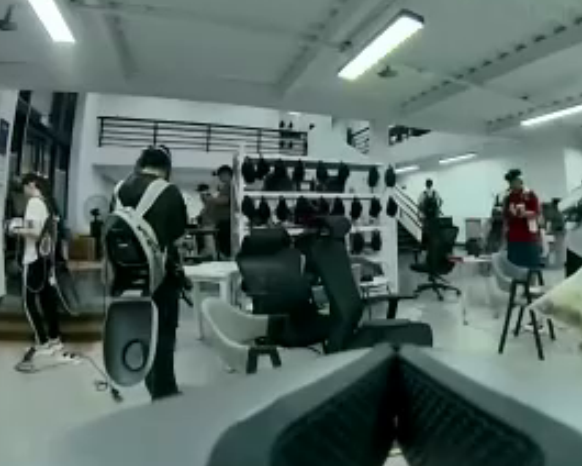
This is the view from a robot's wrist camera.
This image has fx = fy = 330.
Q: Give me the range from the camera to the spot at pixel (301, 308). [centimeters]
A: About 245.3 cm
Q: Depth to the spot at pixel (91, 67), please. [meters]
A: About 3.445 m
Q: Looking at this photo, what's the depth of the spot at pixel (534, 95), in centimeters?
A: About 344.1 cm
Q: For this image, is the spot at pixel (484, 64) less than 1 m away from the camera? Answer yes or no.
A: No
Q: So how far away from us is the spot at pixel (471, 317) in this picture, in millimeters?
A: About 3116 mm
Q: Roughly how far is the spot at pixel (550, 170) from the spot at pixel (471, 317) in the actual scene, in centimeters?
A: About 247.0 cm
